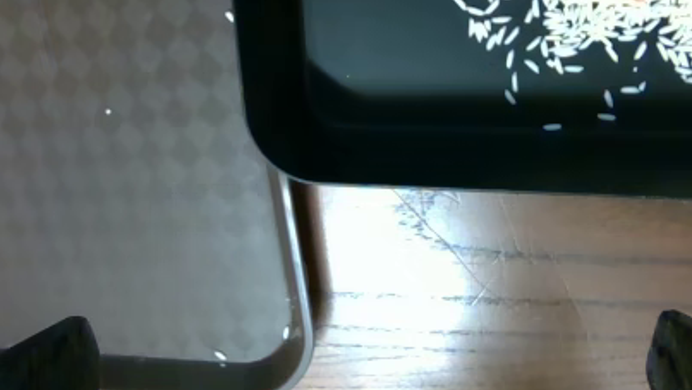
Q1. How far forward must the end effector still travel before its fingertips draw even with the black tray located at x=376, y=109? Roughly is fine.
A1. 14 cm

